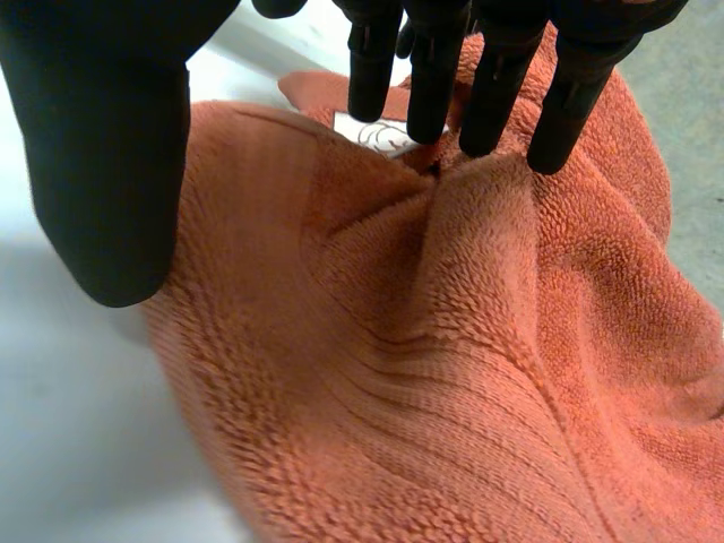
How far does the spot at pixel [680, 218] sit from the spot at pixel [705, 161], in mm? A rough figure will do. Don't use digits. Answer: eighty-six millimetres
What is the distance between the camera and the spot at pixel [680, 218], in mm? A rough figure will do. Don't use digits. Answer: six hundred forty millimetres
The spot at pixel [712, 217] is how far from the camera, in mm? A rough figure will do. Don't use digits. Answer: six hundred ten millimetres
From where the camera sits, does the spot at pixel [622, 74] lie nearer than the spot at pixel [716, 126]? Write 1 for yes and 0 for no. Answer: 0
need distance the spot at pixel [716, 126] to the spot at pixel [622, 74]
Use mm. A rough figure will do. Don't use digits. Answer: one hundred eighty-six millimetres
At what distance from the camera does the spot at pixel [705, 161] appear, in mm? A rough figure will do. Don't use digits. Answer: six hundred twenty-seven millimetres
